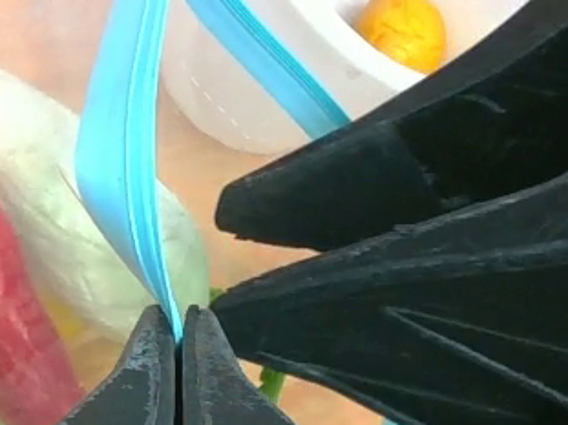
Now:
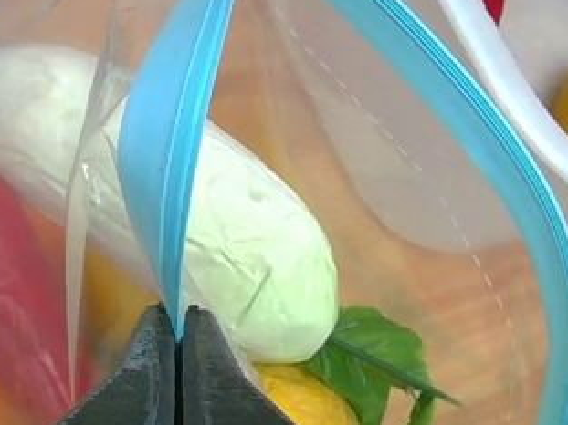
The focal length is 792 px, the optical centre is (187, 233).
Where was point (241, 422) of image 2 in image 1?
on the gripper
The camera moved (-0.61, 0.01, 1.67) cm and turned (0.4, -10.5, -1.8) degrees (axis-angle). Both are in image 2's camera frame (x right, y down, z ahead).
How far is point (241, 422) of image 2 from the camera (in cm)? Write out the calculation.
In image 1: it moves with the camera, so can't triangulate
Estimated depth ≈ 9.1 cm
